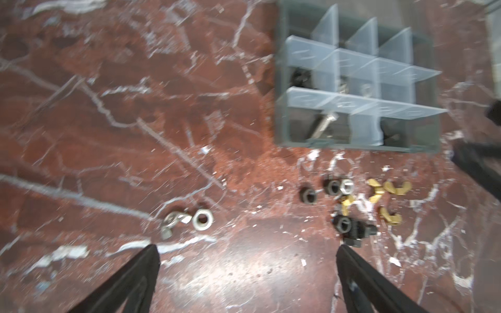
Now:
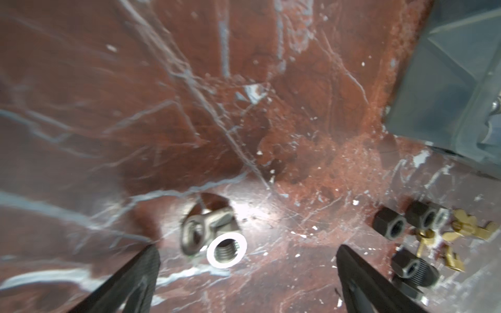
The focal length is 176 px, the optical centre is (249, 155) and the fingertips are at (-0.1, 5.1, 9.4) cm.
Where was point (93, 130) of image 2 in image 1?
[148, 178]
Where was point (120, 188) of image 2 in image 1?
[159, 199]
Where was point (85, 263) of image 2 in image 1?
[148, 237]
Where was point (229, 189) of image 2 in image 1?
[205, 192]
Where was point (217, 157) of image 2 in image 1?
[196, 179]
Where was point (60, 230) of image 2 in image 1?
[138, 221]
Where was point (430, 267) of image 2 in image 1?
[361, 222]
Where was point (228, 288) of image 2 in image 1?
[218, 249]
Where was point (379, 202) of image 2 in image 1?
[297, 184]
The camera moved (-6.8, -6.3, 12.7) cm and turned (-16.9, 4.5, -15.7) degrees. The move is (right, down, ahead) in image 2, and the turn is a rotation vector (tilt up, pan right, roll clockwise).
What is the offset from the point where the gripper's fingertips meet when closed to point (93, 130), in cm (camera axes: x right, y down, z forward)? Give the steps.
Match in image 1: (148, 178)
Lens distortion: small
With the camera's turn undone = (148, 178) rotated by (16.9, -4.5, 15.7) degrees = (130, 93)
Disparity in x = 130 - 93 = 37 px
Pixels from centre = 130 - 249 = -119 px
Depth = (focal length * move right - pixels from centre * move ahead) / disparity = (176 * (-6.8) - (-119) * 12.7) / 37 = (-1196.8 - (-1511.3)) / 37 = 314.5 / 37 = 8.5 cm
Right of the camera = (x - centre x) * depth / focal length = (93 - 249) * 8.5 / 176 = -7.5 cm
Down from the camera = (y - centre y) * depth / focal length = (130 - 155) * 8.5 / 176 = -1.2 cm
Offset = (right, down, depth) - fingertips = (-7.5, -1.2, 8.5) - (-0.1, 5.1, 9.4) = (-7.4, -6.3, -0.9) cm
Between the fingers? no
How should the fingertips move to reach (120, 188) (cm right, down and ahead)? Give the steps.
Match in image 1: (159, 199)
Lens distortion: small
With the camera's turn undone = (159, 199) rotated by (16.9, -4.5, 15.7) degrees = (140, 119)
Disparity in y = 119 - 188 = -69 px
Pixels from centre = 119 - 155 = -36 px
Depth = (focal length * move down - pixels from centre * move ahead) / disparity = (176 * (-6.3) - (-36) * 12.7) / (-69) = (-1108.8 - (-457.2)) / (-69) = -651.6 / (-69) = 9.4 cm
Right of the camera ≈ -6.9 cm
Down from the camera ≈ 1.6 cm
Offset = (right, down, depth) - fingertips = (-6.9, 1.6, 9.4) - (-0.1, 5.1, 9.4) = (-6.8, -3.5, 0.0) cm
Between the fingers? no
